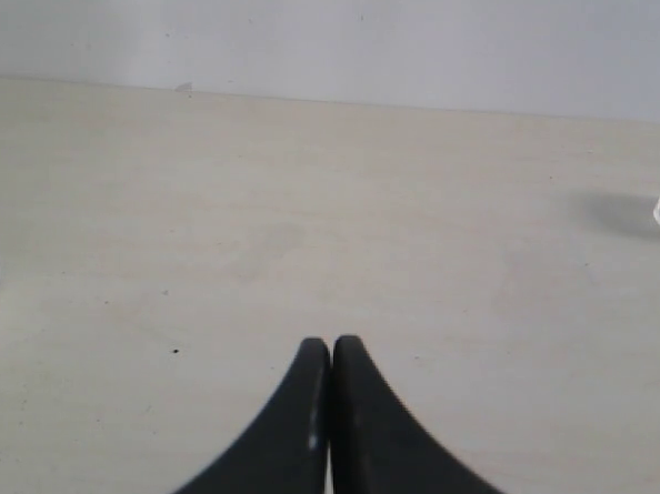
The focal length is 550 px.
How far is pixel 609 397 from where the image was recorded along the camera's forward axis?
1.079 feet

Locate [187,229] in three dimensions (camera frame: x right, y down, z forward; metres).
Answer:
(-0.117, -0.015, 0.451)

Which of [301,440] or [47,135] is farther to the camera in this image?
[47,135]

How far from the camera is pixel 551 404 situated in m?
0.32

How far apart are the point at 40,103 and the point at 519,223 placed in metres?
0.55

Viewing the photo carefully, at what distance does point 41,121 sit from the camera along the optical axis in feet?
1.97

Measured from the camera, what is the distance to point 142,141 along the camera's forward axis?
57.2 centimetres

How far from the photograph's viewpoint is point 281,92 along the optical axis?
26.25 inches

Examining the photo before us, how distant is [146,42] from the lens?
64.6cm

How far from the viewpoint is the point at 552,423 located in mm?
313

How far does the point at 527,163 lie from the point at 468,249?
0.18m

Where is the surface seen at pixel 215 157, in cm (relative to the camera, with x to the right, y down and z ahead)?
(-11.6, -9.1, 55.1)

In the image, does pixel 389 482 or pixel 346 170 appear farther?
pixel 346 170

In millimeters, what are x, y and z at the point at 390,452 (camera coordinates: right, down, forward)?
(8, 28, 75)

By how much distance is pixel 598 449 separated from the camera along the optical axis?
0.30m

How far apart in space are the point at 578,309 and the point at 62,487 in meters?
0.34

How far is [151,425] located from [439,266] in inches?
9.12

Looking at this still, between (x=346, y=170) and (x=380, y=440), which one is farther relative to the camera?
(x=346, y=170)

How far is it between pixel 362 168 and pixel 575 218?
0.658 feet

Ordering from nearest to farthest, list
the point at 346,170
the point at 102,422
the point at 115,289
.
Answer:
the point at 102,422
the point at 115,289
the point at 346,170

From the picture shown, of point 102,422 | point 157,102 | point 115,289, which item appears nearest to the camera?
point 102,422

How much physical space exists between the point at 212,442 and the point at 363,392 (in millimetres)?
229

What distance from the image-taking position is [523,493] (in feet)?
0.92
